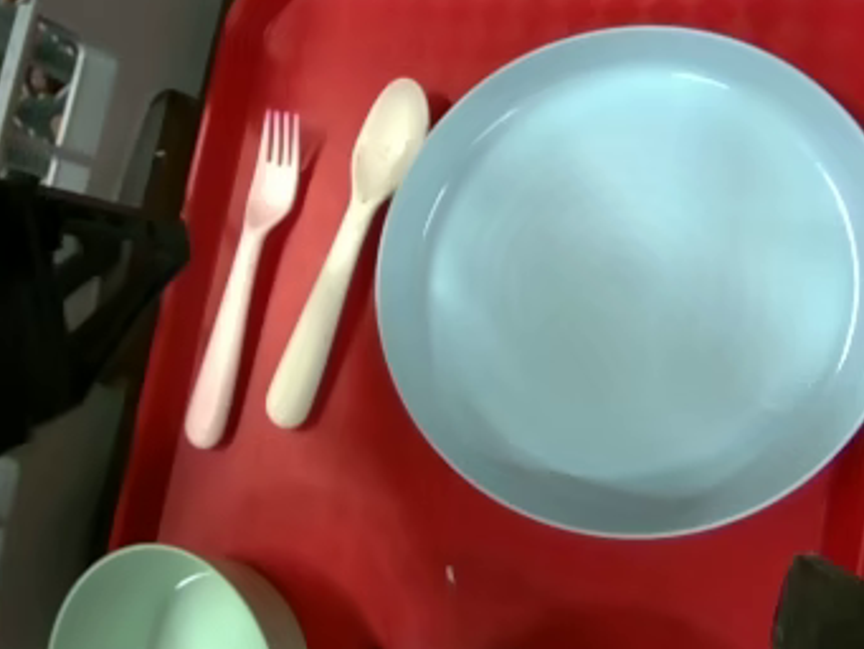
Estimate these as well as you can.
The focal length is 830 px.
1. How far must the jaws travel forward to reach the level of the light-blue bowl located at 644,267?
8.1 in from the fingertips.
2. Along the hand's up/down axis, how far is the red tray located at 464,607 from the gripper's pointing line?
Target offset 6.9 in down.
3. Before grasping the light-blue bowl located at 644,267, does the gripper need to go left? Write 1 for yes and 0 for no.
0
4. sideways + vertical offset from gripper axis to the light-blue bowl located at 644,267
Shift 3.8 in to the right and 1.8 in down.
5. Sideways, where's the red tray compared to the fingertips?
1.3 in to the right.
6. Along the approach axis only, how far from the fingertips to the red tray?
6.6 in.
